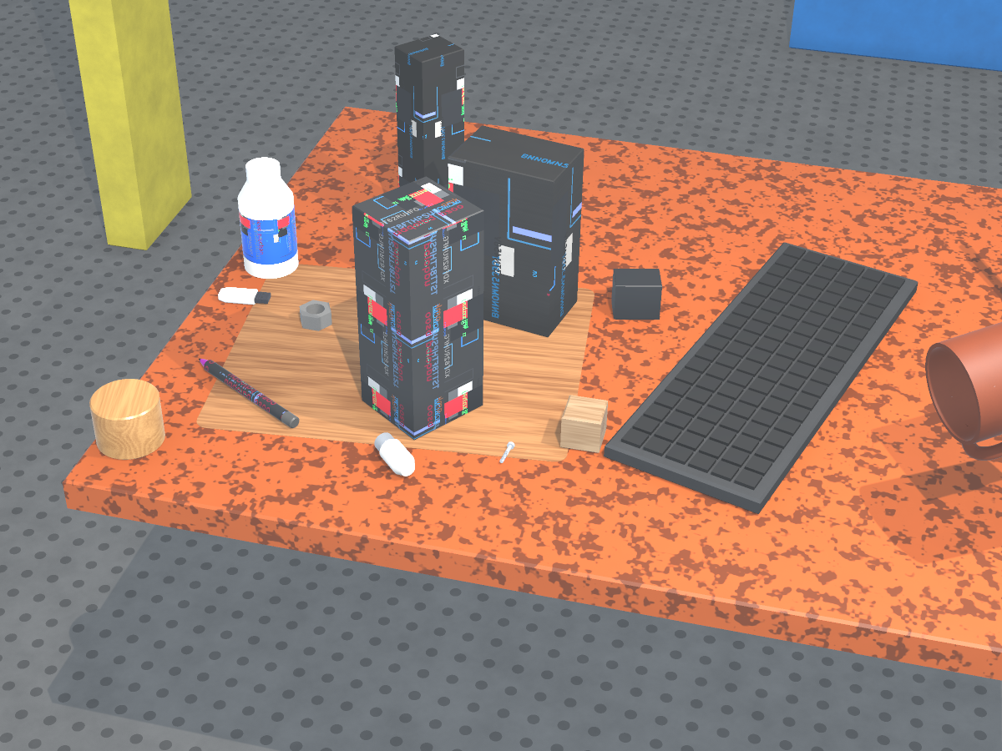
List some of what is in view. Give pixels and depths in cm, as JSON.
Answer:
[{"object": "cylinder", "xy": [127, 419], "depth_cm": 118.0}, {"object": "box", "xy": [523, 224], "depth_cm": 128.9}]

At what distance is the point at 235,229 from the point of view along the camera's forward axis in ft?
9.351

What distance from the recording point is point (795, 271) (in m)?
1.404

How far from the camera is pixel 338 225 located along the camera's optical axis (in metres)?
1.494

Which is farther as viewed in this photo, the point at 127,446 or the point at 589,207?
the point at 589,207

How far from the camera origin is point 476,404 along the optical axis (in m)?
1.257

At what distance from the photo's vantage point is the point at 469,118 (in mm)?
3223

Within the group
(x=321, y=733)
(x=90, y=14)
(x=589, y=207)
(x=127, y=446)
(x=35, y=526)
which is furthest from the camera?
(x=90, y=14)

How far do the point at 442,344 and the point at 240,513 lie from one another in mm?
199

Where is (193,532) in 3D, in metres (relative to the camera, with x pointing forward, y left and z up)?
(2.179, 0.430, -0.220)

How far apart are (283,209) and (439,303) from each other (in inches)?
10.74

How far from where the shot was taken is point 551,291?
4.329ft

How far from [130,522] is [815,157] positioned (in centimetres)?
159.6

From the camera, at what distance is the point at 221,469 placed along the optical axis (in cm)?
119.6

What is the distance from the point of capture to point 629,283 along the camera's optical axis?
1351 millimetres

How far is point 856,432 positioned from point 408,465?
1.177 feet

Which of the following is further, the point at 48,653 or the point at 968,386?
the point at 48,653

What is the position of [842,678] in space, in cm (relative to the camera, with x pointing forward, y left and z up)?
(196.9, -43.1, -38.3)
